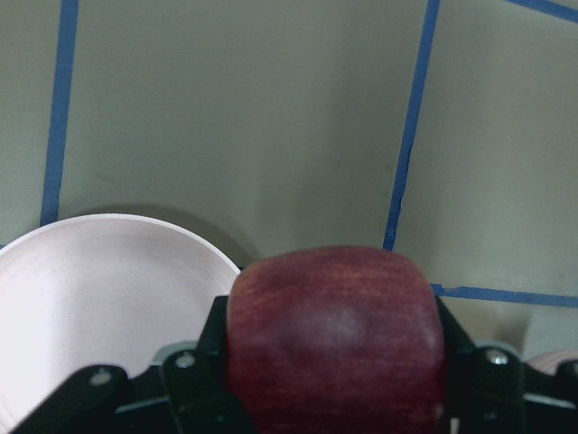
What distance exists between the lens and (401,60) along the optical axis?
1.023ft

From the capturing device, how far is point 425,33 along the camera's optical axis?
0.313 m

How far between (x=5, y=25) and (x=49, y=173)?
0.296 ft

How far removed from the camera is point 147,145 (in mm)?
279

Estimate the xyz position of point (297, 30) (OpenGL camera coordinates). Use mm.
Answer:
(1, 128, -292)

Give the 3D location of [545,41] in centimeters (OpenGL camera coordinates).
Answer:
(20.0, 14.0, -33.8)

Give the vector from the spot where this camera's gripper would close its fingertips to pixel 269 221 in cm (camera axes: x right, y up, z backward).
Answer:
(-3.1, 3.5, -14.6)

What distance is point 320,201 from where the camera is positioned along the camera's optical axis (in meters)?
0.312

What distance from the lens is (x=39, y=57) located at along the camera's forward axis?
0.258 meters

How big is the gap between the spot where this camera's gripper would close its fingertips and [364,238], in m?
0.171

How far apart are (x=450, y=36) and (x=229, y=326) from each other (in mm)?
289

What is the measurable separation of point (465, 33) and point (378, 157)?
11.6 cm

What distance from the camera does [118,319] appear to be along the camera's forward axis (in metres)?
0.283

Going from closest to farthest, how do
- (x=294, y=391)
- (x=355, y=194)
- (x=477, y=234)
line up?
(x=294, y=391) → (x=355, y=194) → (x=477, y=234)

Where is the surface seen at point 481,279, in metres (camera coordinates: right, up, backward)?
(0.155, -0.054, -0.354)

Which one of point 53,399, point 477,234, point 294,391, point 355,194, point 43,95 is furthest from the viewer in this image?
point 477,234

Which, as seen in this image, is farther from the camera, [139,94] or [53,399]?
[139,94]

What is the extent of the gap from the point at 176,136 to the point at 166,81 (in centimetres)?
3.5

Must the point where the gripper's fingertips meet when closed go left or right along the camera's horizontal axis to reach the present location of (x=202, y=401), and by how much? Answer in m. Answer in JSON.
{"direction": "left", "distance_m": 0.030}

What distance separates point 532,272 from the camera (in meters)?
0.365

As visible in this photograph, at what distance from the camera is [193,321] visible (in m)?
0.293

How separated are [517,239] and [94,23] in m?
0.355

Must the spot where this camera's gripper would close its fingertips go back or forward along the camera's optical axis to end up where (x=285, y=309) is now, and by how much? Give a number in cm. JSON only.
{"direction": "back", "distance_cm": 4.0}

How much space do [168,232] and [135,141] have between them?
65 mm

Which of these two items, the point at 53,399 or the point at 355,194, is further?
the point at 355,194

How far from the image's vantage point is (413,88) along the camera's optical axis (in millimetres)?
317

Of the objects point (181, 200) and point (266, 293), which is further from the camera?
point (181, 200)
